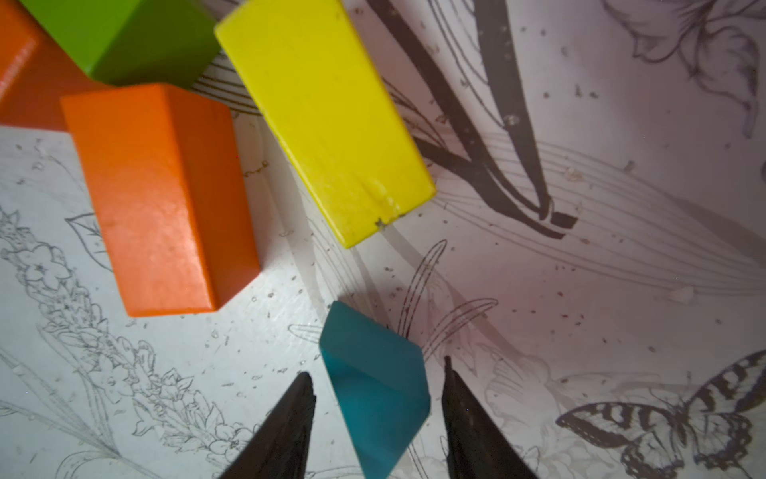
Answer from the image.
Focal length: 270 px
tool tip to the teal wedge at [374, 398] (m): 0.011
